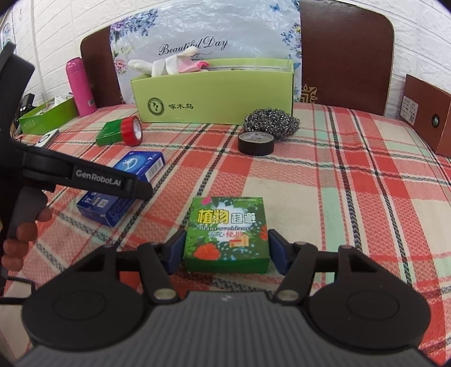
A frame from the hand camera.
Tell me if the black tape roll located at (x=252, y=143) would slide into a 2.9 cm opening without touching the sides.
no
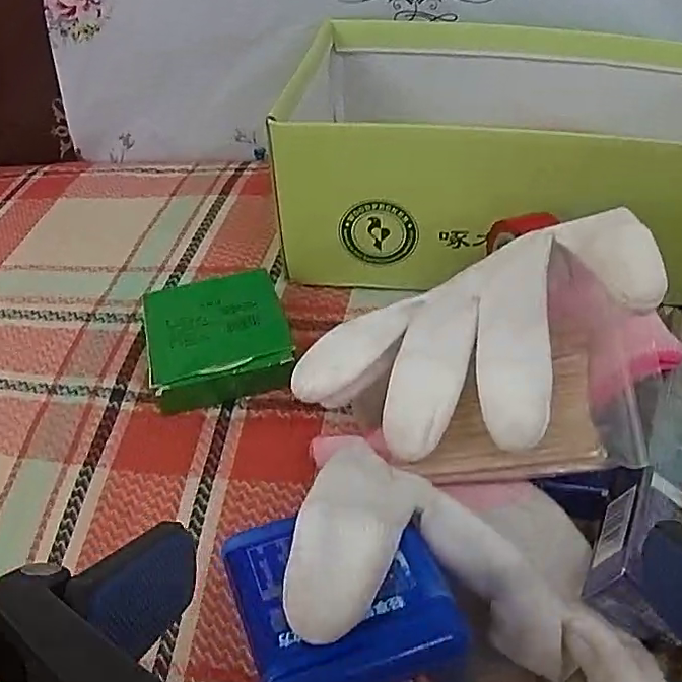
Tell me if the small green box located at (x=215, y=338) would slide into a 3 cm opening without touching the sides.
no
